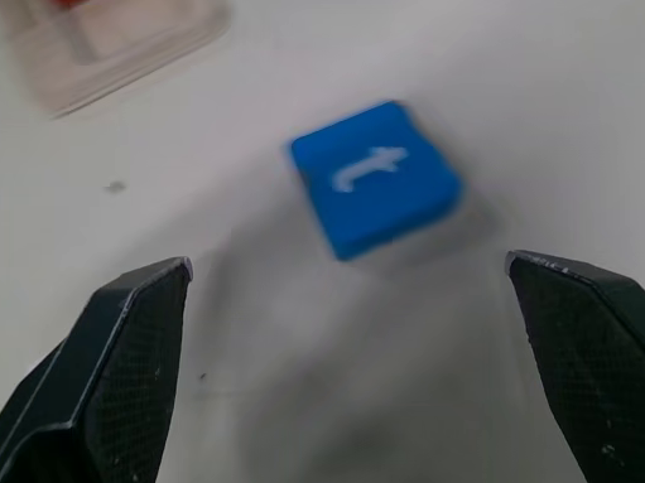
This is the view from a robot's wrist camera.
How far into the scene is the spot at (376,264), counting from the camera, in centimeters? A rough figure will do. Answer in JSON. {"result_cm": 11}
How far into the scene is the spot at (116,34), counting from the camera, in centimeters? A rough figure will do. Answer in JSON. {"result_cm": 16}
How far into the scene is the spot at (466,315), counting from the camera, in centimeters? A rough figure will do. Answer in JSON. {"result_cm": 11}
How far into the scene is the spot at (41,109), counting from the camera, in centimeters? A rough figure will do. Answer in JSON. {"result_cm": 15}
